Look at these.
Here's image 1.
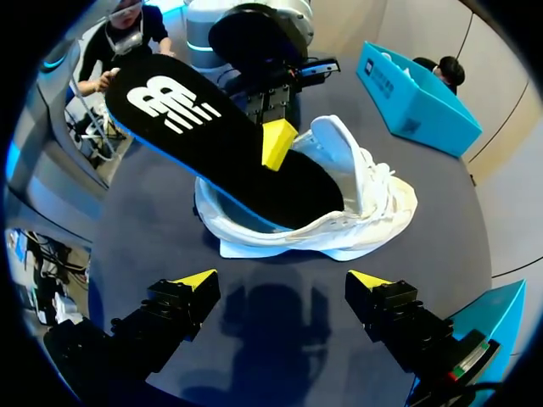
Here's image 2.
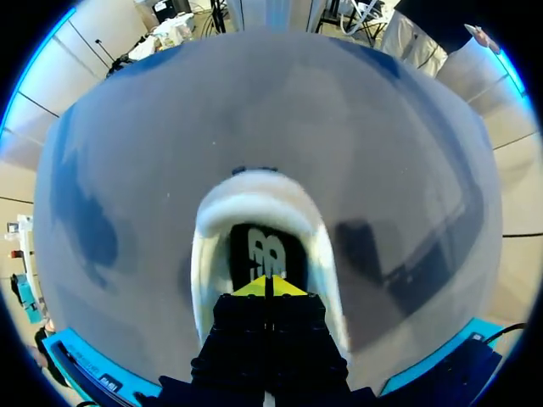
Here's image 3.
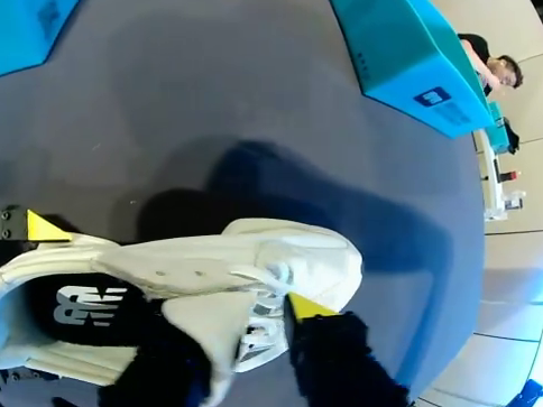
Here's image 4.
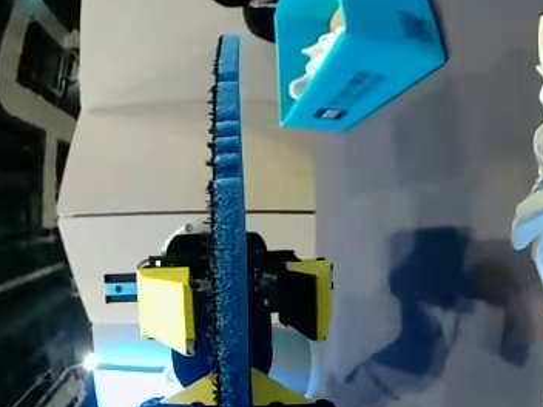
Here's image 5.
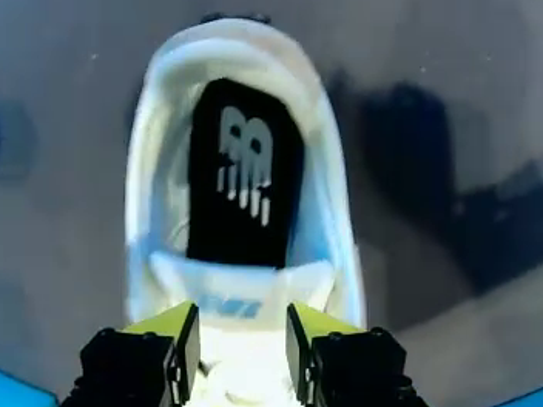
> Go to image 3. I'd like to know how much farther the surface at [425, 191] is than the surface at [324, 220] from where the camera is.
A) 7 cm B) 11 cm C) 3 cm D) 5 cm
B
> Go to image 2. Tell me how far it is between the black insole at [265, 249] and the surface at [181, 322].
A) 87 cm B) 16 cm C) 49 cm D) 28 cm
B
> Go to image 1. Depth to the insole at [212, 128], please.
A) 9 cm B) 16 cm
A
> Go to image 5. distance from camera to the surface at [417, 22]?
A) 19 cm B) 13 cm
A
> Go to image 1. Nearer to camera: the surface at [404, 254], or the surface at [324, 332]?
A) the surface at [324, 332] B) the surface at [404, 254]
A
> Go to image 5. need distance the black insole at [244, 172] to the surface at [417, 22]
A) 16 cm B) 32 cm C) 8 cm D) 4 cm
A
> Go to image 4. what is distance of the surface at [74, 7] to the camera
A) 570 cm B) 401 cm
B
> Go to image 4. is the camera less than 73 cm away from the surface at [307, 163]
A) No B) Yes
A
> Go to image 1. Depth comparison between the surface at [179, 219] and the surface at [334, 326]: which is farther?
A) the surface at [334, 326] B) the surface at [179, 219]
B
